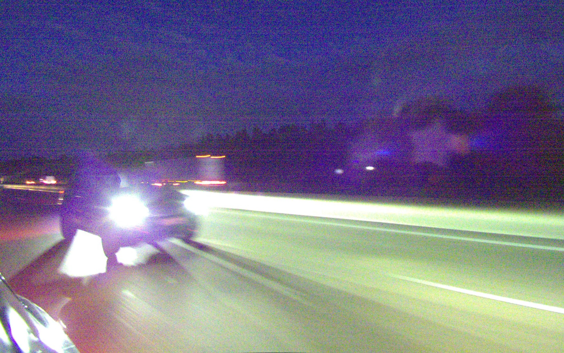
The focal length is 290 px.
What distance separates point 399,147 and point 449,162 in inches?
223

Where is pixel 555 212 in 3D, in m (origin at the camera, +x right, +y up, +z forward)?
(6.42, -0.82, 6.78)

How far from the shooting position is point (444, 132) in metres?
36.1

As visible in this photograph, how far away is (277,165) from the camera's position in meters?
45.7

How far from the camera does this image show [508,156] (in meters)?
30.6

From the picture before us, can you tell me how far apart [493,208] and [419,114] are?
41.2 meters

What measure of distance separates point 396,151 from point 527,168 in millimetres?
12604

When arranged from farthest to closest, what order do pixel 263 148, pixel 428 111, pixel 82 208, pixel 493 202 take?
pixel 263 148 > pixel 428 111 > pixel 82 208 > pixel 493 202

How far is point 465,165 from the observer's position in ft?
103

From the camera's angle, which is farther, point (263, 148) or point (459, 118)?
point (263, 148)

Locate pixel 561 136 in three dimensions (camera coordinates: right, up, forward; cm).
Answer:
(2969, 401, 3061)

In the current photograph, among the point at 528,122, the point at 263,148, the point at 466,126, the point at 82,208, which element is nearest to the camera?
the point at 82,208

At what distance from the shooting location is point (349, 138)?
1855 inches

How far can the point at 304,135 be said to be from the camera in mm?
63735

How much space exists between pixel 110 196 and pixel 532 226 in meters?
11.2

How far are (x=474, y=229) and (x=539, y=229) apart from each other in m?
1.26

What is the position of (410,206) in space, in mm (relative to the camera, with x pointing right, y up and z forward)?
(4014, -912, 8881)

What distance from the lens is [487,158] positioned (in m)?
30.5

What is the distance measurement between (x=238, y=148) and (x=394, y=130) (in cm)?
2703

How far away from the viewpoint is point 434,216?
27.4ft

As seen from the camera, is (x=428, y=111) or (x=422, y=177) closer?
(x=422, y=177)

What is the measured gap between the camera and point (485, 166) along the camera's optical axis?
103ft

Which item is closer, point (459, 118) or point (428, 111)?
point (459, 118)
